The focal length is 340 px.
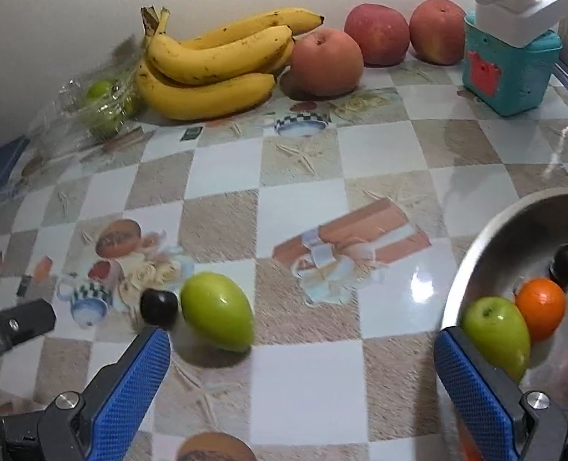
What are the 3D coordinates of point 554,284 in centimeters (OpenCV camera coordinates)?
(15.2, 3.0, 14.6)

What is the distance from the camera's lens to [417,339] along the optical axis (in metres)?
0.183

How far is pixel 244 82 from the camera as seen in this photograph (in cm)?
32.1

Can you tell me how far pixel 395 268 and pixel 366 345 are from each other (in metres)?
0.054

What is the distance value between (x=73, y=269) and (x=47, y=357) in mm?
87

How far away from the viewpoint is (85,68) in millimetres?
435

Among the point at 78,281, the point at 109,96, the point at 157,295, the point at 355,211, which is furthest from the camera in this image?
the point at 109,96

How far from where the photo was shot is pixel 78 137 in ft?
1.395

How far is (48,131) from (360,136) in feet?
1.340

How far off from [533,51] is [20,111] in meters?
0.772

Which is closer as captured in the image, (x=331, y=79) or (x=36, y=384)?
(x=36, y=384)

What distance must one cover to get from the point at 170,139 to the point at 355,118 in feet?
0.626

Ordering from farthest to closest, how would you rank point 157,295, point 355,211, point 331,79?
point 331,79, point 355,211, point 157,295

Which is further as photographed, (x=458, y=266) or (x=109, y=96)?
(x=109, y=96)

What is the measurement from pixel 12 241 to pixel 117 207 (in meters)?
0.184

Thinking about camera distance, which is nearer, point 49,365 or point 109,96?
point 49,365

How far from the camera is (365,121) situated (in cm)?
29.2

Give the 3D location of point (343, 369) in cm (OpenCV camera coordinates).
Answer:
(3.4, 8.1, 18.4)

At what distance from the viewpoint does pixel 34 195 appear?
36.1 centimetres

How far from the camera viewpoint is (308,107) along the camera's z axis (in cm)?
32.1

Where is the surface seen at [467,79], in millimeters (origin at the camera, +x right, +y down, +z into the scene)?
(186, -156, 286)

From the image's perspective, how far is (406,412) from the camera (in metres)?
0.161

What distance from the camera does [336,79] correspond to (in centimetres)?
29.9
